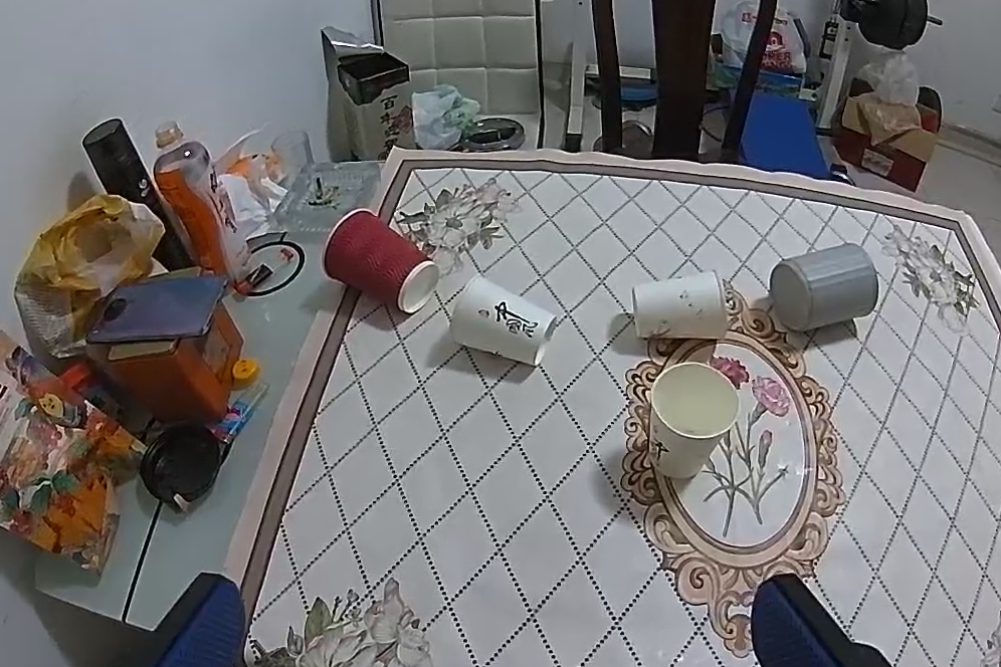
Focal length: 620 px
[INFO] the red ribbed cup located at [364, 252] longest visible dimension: 13 cm
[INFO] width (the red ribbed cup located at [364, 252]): 7 cm
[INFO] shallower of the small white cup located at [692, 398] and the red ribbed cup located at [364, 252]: the small white cup
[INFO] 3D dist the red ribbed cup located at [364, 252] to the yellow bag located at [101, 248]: 29 cm
